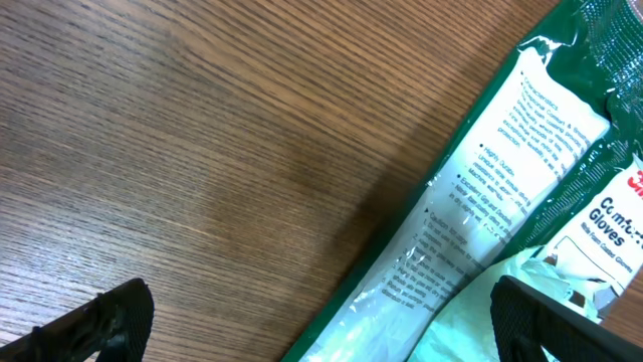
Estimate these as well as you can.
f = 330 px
Robot, how far forward along the tool axis is the green plastic glove packet at <546, 141> from your fingertips, in centimeters? Reply in plain English.
6.3 cm.

Should the TCP slide left or right to align with the green plastic glove packet at <546, 141>? Reply in plain English.
right

